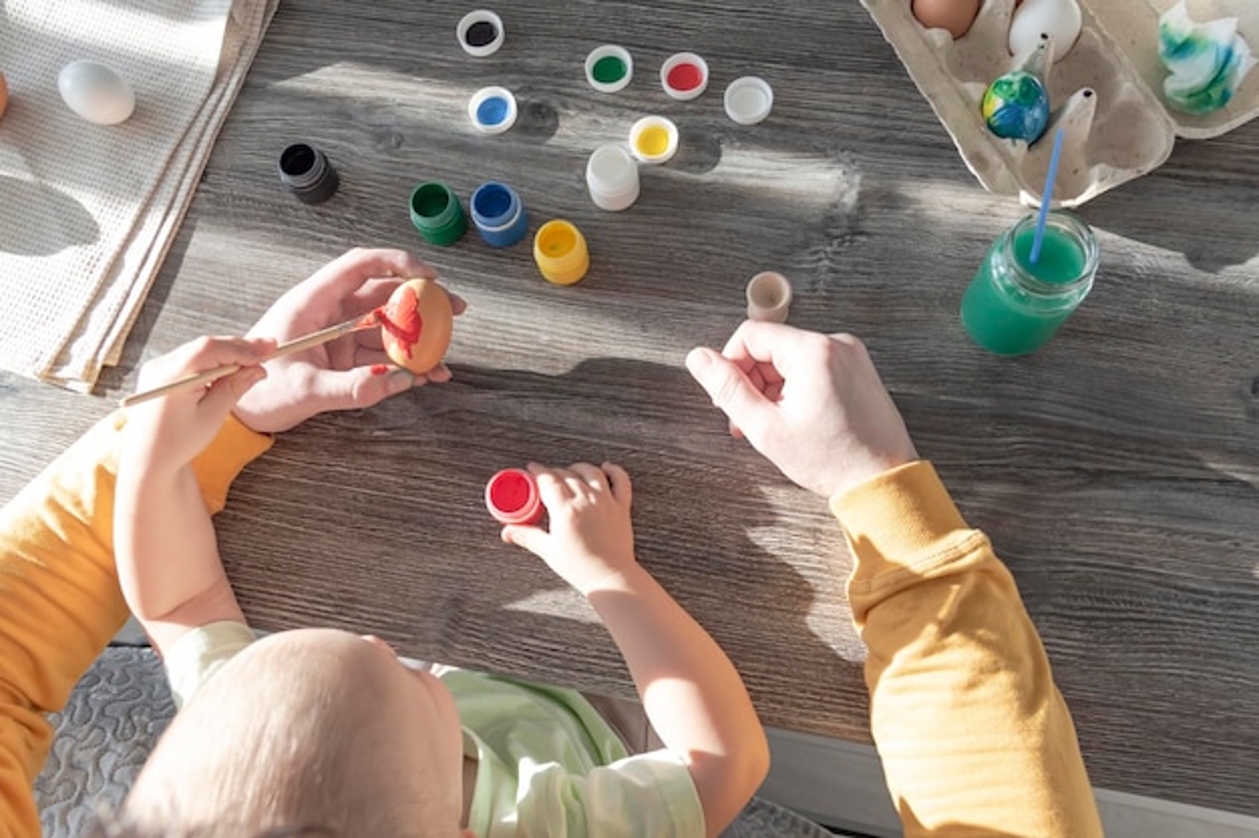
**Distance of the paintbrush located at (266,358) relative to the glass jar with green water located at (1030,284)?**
Somewhere around 47.2 centimeters.

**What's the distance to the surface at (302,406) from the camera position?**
Maybe 89.6 centimeters.

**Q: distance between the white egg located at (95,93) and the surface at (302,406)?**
I'd say 29.2 centimeters.

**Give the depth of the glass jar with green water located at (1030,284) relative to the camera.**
About 81.7 centimeters from the camera.

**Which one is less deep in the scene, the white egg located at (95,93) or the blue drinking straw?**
the blue drinking straw

